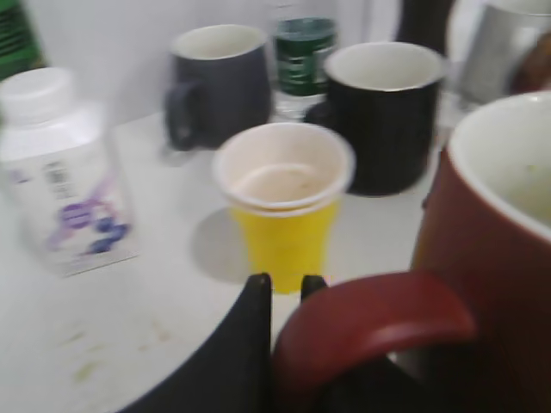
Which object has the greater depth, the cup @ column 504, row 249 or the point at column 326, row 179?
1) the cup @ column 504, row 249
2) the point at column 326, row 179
2)

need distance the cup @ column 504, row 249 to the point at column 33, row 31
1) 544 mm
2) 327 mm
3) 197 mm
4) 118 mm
2)

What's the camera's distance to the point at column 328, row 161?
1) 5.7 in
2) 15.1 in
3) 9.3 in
3)

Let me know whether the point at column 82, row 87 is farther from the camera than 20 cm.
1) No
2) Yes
2)

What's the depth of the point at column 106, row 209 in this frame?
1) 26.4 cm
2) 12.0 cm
1)

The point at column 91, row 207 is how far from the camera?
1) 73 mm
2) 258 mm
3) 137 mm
2)

